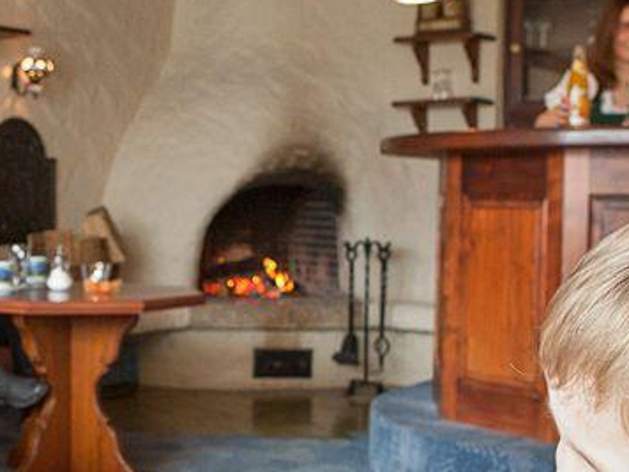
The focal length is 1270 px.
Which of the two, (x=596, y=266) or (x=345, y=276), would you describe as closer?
(x=596, y=266)

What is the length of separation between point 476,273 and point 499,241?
163 mm

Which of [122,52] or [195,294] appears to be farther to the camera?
[122,52]

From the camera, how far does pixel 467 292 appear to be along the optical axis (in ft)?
14.9

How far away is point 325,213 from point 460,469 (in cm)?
397

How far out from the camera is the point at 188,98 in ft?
24.6

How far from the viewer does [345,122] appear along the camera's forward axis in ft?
25.0

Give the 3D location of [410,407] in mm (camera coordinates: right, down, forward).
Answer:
(353, 640, 4800)

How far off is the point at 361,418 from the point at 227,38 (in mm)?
2607

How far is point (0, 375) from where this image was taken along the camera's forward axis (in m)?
4.43

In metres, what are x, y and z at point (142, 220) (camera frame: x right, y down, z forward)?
(-1.00, -0.09, 7.33)

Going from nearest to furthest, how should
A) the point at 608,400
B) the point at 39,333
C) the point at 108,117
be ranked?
the point at 608,400 → the point at 39,333 → the point at 108,117

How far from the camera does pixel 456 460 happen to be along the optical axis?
422 centimetres

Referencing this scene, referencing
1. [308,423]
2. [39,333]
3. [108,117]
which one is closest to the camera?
[39,333]

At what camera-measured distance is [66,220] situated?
7.02 metres

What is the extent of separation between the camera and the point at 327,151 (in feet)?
25.0

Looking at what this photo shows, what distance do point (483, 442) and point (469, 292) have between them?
58 cm

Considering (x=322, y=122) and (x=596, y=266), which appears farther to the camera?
(x=322, y=122)

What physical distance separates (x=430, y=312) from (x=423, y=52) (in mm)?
1503

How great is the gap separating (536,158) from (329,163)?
3415mm

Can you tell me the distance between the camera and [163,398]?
6.60 meters

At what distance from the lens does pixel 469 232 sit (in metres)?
4.54

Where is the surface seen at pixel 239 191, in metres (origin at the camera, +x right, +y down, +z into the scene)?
(-0.45, -0.26, 7.53)
